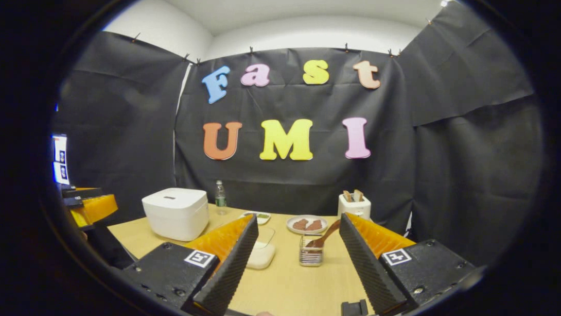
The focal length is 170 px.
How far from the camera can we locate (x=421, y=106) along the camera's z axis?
28.59 inches

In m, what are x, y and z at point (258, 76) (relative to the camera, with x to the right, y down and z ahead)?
(-0.189, -0.731, 1.144)

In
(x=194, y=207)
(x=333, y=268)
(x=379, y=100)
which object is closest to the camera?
(x=333, y=268)

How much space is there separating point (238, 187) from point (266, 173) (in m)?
0.24

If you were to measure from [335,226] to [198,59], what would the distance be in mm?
1826

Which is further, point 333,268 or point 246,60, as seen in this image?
point 246,60

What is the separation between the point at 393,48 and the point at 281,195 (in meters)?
1.86

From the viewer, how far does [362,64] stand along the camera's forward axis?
1.00 metres

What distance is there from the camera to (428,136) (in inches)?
27.21

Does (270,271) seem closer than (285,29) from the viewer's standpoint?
Yes

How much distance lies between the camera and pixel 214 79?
1.16 metres

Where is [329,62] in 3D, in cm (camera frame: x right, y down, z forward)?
(37.5, -86.6, 106.1)

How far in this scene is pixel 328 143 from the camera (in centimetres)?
102.0

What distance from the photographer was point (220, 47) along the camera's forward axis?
1471mm

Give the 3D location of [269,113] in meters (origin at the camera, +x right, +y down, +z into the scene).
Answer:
(-0.083, -0.355, 1.125)

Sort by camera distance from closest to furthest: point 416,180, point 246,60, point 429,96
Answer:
1. point 429,96
2. point 416,180
3. point 246,60

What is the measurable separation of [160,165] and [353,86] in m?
1.61

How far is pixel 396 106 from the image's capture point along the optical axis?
2.982 feet

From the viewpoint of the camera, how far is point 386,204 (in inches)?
34.85

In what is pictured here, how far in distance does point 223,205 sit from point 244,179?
11.71 inches

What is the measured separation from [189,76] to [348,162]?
1.55 meters

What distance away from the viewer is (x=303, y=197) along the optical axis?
1024 mm
